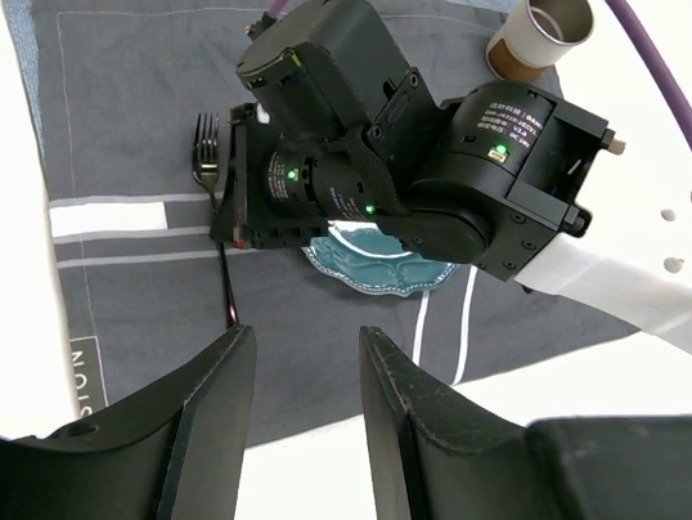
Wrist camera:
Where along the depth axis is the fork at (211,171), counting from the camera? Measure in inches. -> 17.0 in.
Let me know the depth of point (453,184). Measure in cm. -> 22.3 cm.
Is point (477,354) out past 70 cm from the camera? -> No.
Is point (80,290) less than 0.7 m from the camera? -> Yes.
